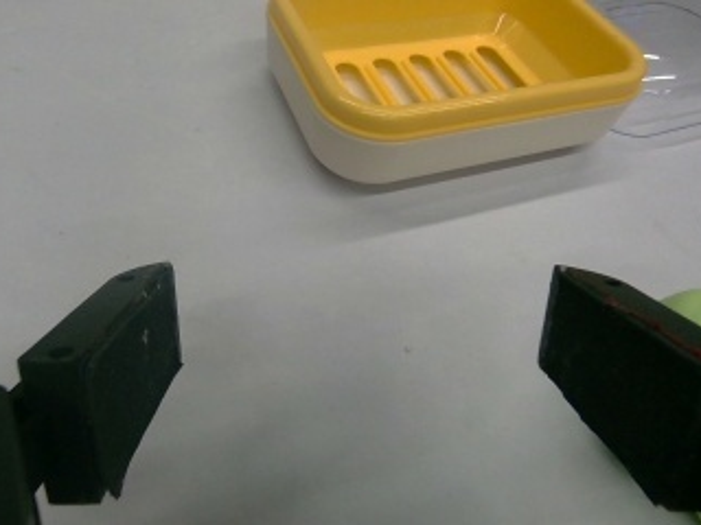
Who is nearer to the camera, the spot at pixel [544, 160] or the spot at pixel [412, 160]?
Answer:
The spot at pixel [412, 160], by the look of it.
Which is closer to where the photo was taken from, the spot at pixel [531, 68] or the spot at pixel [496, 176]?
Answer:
The spot at pixel [496, 176] is closer to the camera.
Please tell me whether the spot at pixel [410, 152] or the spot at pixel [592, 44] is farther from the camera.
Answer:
The spot at pixel [592, 44] lies farther out.
